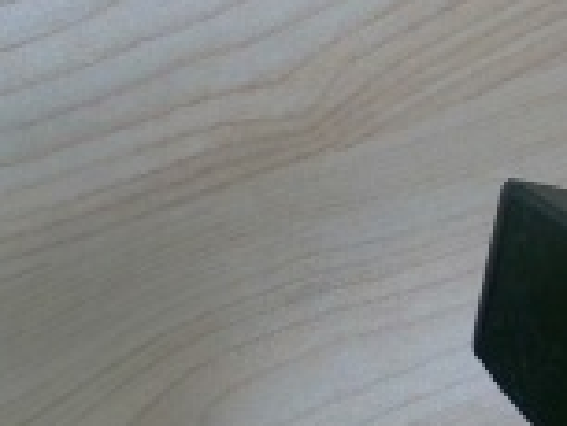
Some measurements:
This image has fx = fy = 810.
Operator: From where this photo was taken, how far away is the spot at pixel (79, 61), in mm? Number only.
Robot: 166
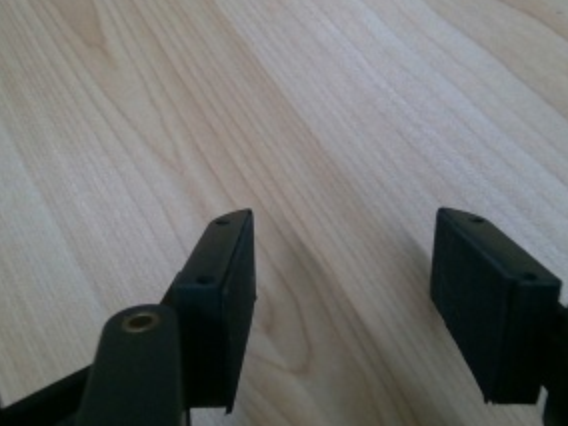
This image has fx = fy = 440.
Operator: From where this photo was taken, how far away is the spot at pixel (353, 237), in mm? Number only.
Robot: 116
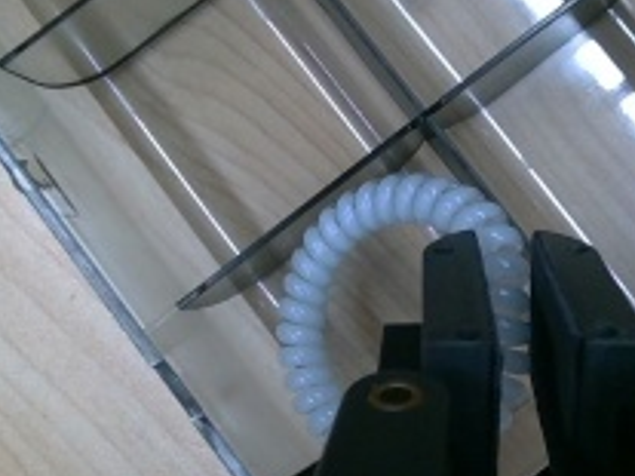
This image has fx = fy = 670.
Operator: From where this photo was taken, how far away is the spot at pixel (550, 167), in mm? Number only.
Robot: 145
